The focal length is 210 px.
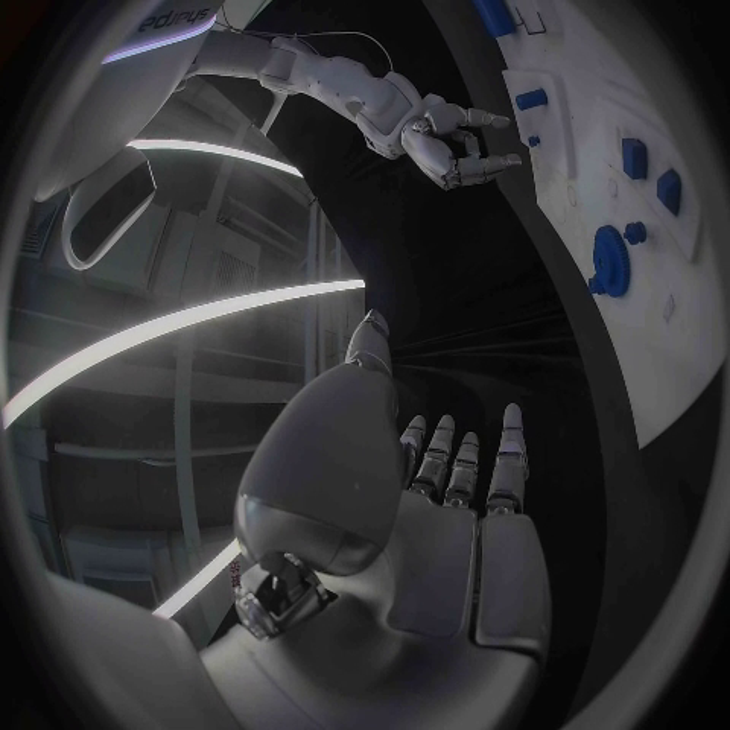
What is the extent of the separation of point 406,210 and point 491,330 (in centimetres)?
83.8

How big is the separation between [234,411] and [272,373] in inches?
22.44

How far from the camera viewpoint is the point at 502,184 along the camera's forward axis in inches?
16.84

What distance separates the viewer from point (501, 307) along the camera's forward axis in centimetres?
103.0

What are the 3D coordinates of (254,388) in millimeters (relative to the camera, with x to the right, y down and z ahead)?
(-1208, 190, 2007)

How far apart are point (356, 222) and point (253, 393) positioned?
168.8 centimetres

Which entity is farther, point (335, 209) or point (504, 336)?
point (335, 209)

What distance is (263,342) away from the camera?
2.206 m

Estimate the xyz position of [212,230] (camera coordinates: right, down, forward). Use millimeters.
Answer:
(-1812, -1272, 1792)

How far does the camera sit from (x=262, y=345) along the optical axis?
86.36 inches

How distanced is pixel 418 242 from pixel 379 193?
15.42 inches

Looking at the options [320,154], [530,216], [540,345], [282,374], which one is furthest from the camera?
[282,374]

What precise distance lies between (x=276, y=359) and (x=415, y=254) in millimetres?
1803

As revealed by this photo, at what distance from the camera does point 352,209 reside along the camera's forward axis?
138.1 centimetres

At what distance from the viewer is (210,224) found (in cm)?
177.1

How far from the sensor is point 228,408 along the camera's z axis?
193.9 cm

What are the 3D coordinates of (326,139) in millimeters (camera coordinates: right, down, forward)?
(-272, -1201, 1024)

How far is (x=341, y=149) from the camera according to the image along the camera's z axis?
1.059 m

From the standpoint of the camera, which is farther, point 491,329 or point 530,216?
point 491,329

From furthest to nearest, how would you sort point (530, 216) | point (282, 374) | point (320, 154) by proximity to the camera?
point (282, 374) → point (320, 154) → point (530, 216)

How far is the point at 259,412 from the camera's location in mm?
2194

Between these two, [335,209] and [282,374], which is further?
[282,374]

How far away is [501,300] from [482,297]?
0.129 metres
